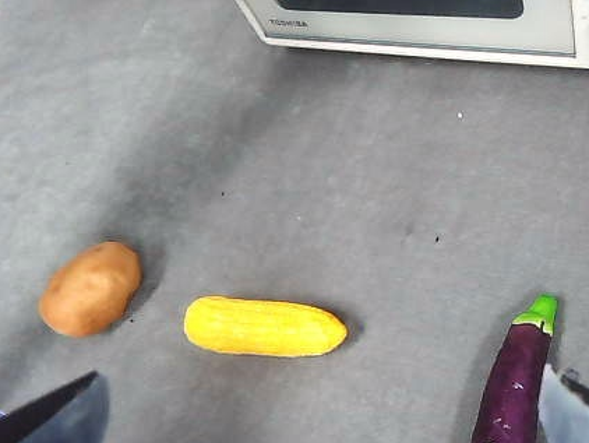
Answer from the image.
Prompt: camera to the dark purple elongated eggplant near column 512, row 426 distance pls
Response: The dark purple elongated eggplant near column 512, row 426 sits 0.353 metres from the camera.

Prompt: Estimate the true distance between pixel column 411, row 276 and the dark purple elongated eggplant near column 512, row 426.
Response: The segment joining pixel column 411, row 276 and the dark purple elongated eggplant near column 512, row 426 has a length of 0.145 metres.

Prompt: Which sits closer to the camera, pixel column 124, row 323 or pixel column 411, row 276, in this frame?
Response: Out of pixel column 124, row 323 and pixel column 411, row 276, closest to the camera is pixel column 411, row 276.

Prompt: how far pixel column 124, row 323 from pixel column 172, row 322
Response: The real-world distance between pixel column 124, row 323 and pixel column 172, row 322 is approximately 0.050 metres.

